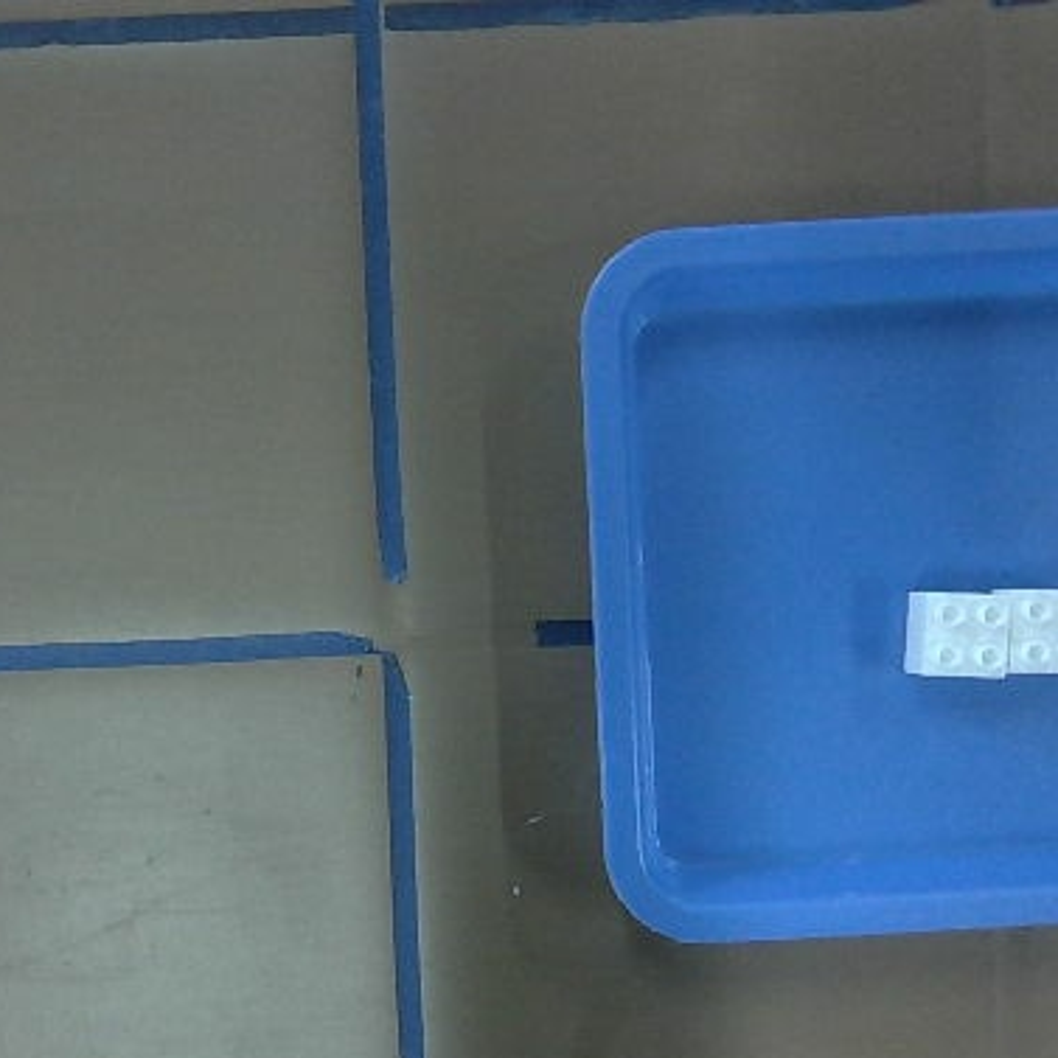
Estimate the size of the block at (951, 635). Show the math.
Physical span: about 3.7 cm
Opposite edges: (907, 635), (1008, 635)
Span in the image = 1008 - 907 = 101 px
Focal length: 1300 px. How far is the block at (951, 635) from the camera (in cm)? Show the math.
Depth = focal length * physical span / span in the image = 1300 * 3.7 / 101 = 47.6 cm
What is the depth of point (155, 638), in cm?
51.6
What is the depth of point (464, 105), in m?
0.503
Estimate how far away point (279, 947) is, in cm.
52.3
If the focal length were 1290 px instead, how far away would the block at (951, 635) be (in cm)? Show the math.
Depth = focal length * physical span / span in the image = 1290 * 3.7 / 101 = 47.3 cm
